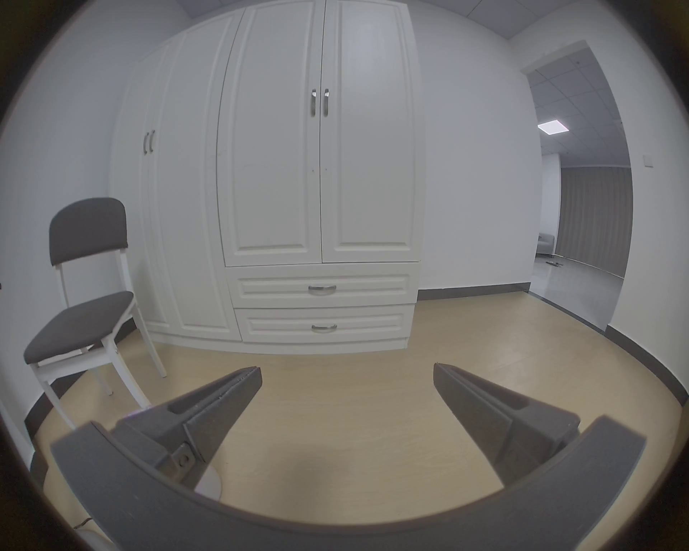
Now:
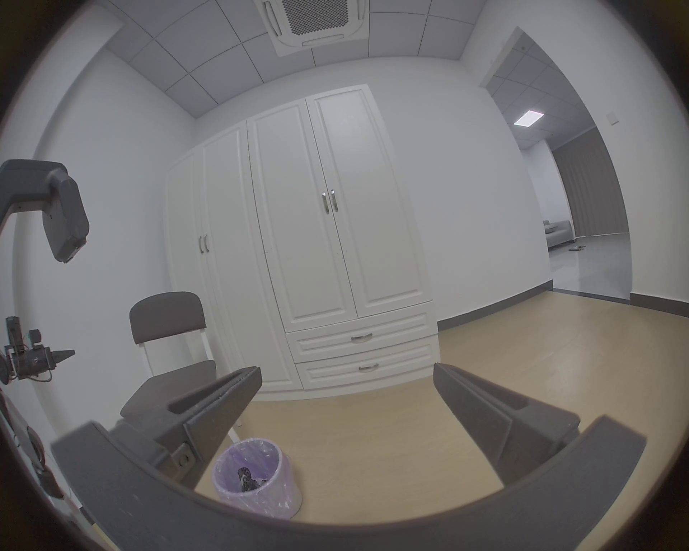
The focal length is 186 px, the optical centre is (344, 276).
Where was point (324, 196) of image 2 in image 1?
[314, 96]
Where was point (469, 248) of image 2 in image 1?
[464, 220]
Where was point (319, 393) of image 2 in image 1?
[260, 348]
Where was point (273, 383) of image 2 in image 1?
[207, 328]
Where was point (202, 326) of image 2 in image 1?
[123, 245]
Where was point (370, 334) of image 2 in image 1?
[334, 286]
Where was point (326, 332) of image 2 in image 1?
[278, 274]
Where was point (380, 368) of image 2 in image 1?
[338, 331]
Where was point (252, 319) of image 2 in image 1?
[188, 243]
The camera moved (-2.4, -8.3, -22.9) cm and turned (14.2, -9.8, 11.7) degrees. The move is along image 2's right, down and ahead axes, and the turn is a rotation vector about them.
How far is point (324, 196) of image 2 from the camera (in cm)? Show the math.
Match in image 1: (314, 96)
Lens distortion: too large to triangulate
Estimated depth ≈ 89.9 cm
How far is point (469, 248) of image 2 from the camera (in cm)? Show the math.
Match in image 1: (464, 220)
Lens distortion: too large to triangulate
Estimated depth ≈ 138.4 cm
